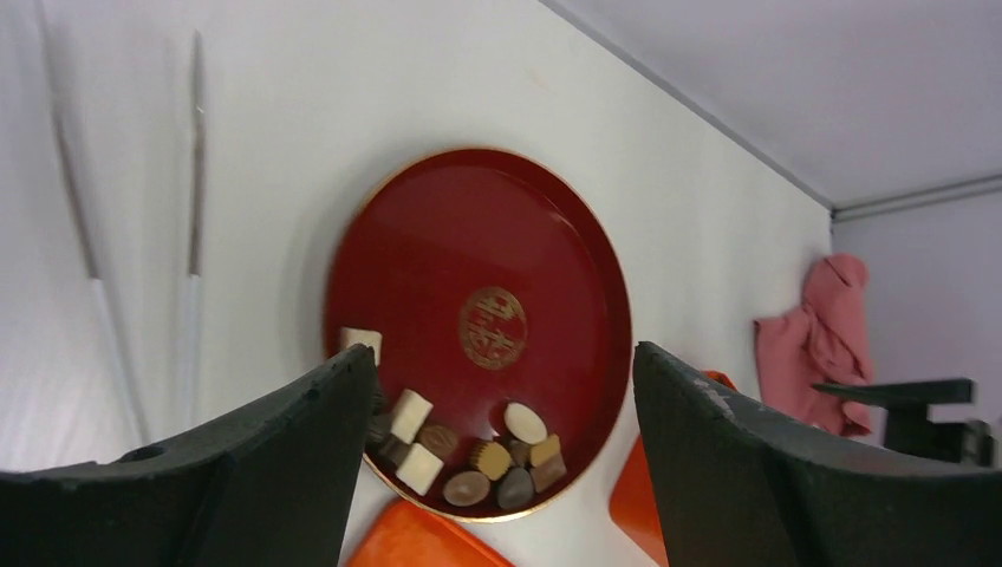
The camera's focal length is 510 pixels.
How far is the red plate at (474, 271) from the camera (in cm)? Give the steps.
Real size ~ 29.5 cm
Opposite edges: (420, 161), (543, 503)
Size in the image = sqrt((543 - 420)**2 + (503 - 161)**2) = 363 px
Distance from the camera = focal length * real size / size in the image = 510 * 29.5 / 363 = 41.4 cm
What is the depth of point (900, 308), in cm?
84.5
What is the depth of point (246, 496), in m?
0.074
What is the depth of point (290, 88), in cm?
36.0
